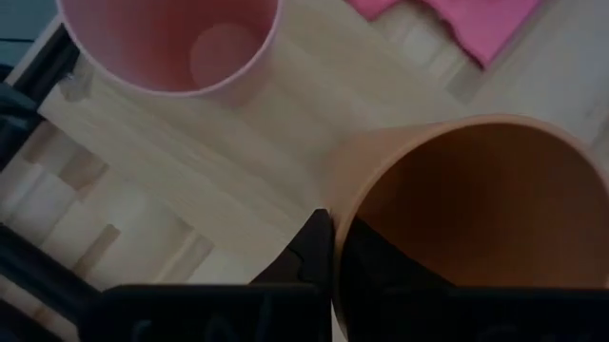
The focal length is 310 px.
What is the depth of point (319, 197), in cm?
22.8
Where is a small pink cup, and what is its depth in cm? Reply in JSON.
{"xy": [178, 47], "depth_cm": 19.6}
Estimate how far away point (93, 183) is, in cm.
26.3
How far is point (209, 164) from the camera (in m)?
0.223
